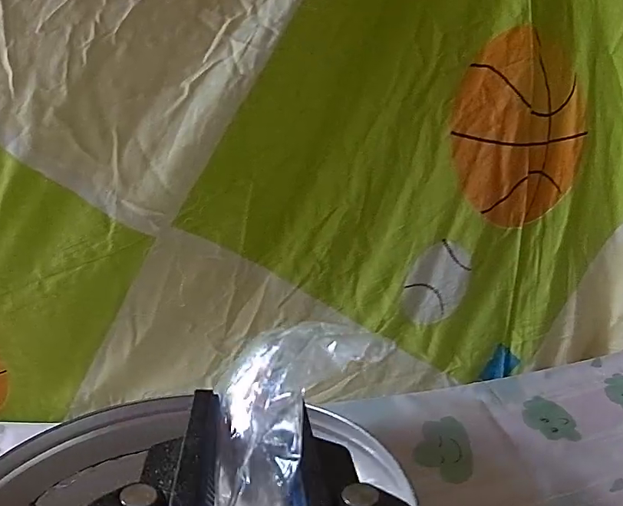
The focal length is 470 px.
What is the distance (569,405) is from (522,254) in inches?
5.37

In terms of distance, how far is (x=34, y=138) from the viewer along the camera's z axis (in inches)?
11.70

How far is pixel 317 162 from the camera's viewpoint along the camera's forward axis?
0.36m

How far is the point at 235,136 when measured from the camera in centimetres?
32.8

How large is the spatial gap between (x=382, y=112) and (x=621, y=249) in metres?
0.26

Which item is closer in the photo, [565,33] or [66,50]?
[66,50]

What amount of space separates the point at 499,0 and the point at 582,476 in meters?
0.36

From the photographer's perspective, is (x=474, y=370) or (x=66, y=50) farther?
(x=474, y=370)

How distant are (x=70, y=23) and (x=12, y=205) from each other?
146 mm

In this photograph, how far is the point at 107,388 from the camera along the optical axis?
1.288 feet

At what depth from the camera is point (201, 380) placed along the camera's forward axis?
1.309 feet

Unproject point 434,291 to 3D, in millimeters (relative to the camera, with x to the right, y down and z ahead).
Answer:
(104, 31, 387)

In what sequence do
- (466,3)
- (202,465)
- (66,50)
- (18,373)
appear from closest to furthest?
(202,465) → (66,50) → (466,3) → (18,373)

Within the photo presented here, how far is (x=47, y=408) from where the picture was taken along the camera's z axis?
15.41 inches

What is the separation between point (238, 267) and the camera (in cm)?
37.2

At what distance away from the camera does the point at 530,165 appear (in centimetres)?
36.2

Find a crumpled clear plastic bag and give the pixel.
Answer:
[276, 407]

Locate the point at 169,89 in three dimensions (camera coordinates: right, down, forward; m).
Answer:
(-0.097, -0.117, 0.309)
